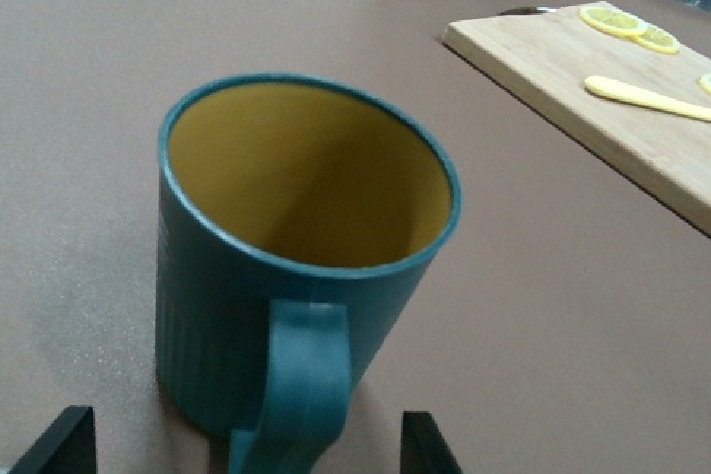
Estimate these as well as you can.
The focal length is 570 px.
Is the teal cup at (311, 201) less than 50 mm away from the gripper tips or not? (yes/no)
no
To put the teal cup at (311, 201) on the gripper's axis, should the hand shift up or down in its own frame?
up
